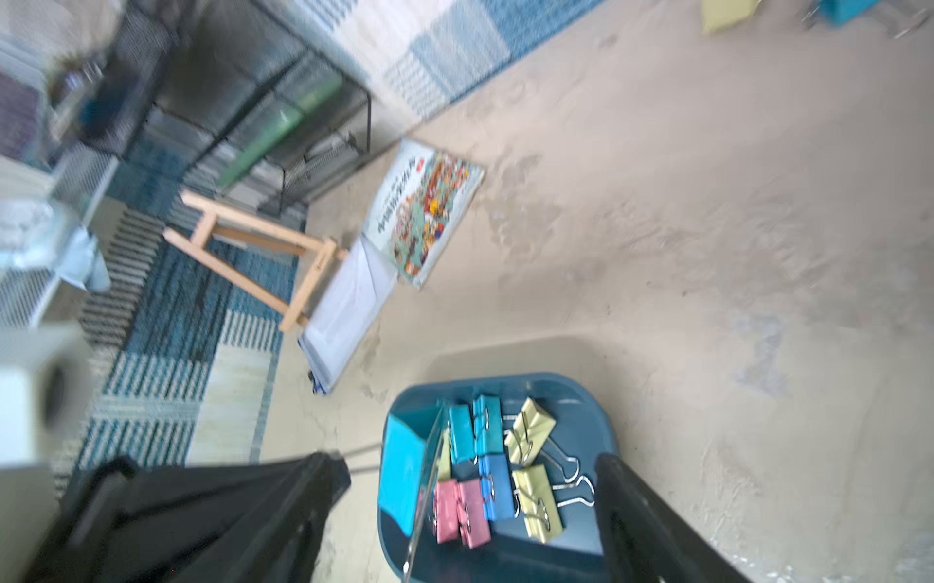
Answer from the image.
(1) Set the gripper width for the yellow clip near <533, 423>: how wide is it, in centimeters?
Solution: Side to side, the width of the yellow clip near <533, 423> is about 3.3 cm.
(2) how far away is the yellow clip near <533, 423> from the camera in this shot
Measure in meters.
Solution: From the lens, the yellow clip near <533, 423> is about 0.313 m away.
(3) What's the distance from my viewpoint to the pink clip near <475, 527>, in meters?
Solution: In this image, the depth of the pink clip near <475, 527> is roughly 0.325 m.
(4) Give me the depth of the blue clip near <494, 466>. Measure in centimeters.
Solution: The camera sees the blue clip near <494, 466> at a depth of 32.9 cm.
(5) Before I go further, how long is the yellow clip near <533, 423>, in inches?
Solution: Taking its longest dimension, the yellow clip near <533, 423> measures about 2.2 in.
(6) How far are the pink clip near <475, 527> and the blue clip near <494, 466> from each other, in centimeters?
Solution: The estimated distance from the blue clip near <494, 466> to the pink clip near <475, 527> is 5.8 cm.
